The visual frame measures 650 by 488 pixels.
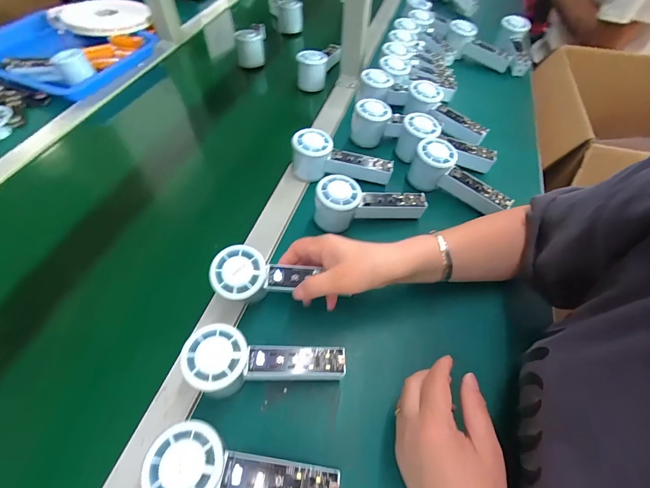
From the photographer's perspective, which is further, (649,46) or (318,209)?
(649,46)

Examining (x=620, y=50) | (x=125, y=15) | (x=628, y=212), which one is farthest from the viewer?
(x=620, y=50)

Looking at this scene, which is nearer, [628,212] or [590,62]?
[628,212]

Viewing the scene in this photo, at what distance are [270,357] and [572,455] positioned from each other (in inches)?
9.45

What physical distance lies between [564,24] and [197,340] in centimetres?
142.9

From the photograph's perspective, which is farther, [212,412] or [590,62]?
[590,62]

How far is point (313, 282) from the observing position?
332 mm

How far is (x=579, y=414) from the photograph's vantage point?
0.700 feet

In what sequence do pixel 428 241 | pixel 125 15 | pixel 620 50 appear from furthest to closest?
pixel 620 50 → pixel 125 15 → pixel 428 241

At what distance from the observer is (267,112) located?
674 millimetres

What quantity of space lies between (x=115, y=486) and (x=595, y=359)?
39.6 cm

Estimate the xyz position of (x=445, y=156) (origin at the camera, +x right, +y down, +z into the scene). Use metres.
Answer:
(0.174, -0.127, 0.470)

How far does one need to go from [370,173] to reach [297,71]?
0.302 meters

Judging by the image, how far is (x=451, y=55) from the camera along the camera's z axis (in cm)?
75.6

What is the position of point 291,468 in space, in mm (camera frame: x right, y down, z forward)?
(-28, 185, 268)

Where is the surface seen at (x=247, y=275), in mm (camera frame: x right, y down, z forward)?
(-80, 33, 338)

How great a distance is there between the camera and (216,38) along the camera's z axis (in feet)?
3.501

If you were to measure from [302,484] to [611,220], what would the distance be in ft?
1.032

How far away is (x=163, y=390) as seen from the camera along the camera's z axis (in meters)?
0.332

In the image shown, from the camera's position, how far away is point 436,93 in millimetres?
578

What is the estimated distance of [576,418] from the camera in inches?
8.43

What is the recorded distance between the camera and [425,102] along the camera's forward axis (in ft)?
1.863

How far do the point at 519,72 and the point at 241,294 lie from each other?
79.2 cm
